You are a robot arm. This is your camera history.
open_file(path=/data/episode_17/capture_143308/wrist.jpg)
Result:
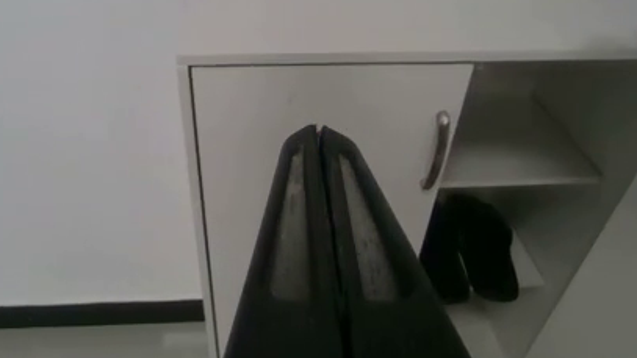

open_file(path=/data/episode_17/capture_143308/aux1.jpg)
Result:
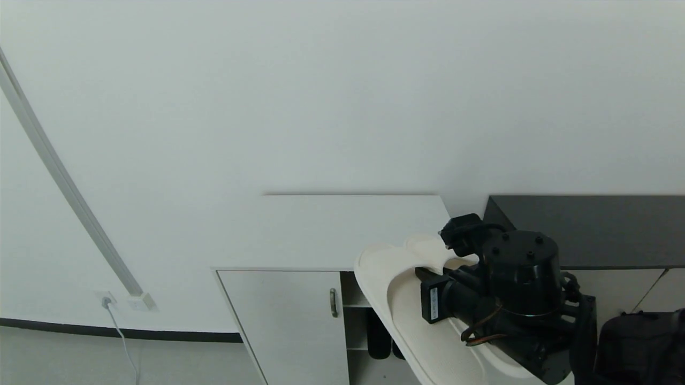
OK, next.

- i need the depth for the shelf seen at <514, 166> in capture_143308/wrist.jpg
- ~65.9 centimetres
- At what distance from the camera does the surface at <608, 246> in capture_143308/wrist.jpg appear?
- ~63.4 centimetres
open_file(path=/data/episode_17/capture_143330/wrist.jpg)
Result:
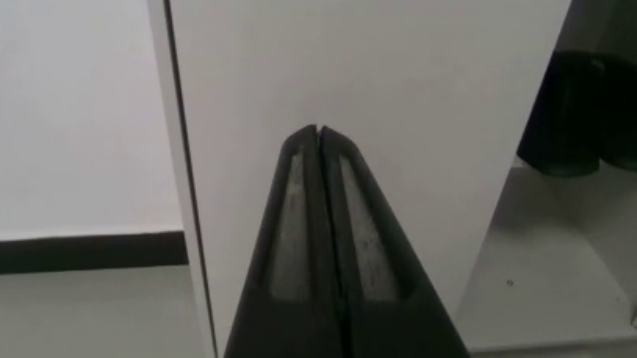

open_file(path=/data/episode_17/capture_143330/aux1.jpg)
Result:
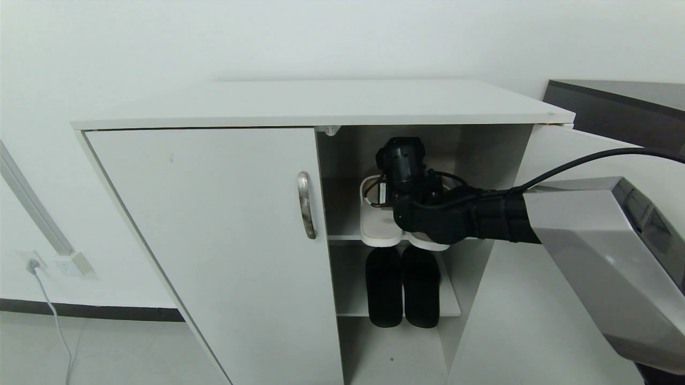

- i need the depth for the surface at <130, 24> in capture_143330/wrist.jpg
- ~53.4 centimetres
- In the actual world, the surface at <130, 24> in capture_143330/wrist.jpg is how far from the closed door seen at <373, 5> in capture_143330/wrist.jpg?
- ~35.3 centimetres
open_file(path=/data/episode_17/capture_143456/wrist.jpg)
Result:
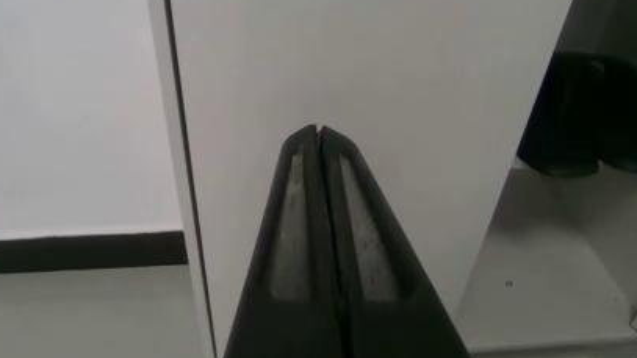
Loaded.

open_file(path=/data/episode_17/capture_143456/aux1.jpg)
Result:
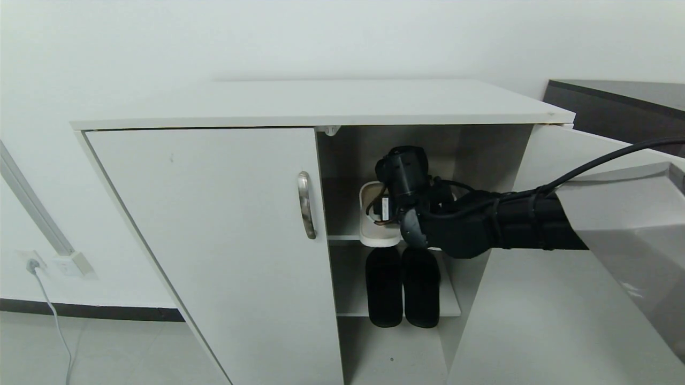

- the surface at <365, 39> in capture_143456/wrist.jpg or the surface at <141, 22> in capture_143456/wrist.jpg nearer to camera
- the surface at <365, 39> in capture_143456/wrist.jpg
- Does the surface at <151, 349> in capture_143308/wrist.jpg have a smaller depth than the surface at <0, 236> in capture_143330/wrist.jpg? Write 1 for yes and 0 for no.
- 0
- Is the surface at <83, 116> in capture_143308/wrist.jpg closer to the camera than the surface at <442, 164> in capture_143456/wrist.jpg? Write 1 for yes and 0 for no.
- 0
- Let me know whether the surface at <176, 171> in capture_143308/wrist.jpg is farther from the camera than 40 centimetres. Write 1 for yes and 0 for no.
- 1
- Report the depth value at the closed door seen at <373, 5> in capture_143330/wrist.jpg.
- ~27.9 centimetres
